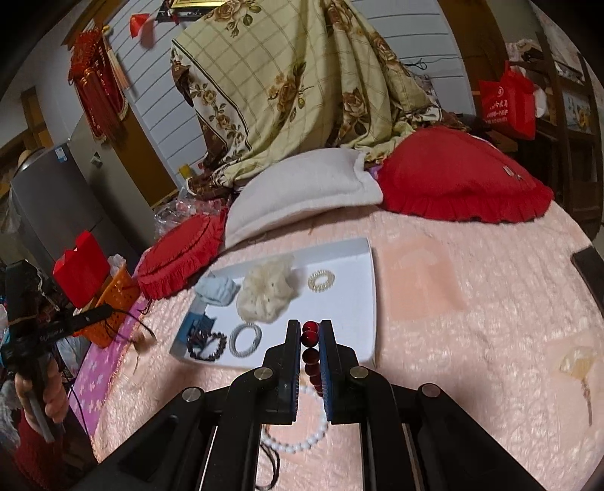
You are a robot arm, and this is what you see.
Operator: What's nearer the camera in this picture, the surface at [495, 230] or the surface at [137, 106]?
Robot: the surface at [495, 230]
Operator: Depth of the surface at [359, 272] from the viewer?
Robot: about 13.7 inches
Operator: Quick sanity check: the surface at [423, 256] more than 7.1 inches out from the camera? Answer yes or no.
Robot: yes
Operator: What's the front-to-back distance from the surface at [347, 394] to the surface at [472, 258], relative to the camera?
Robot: about 8.0 inches
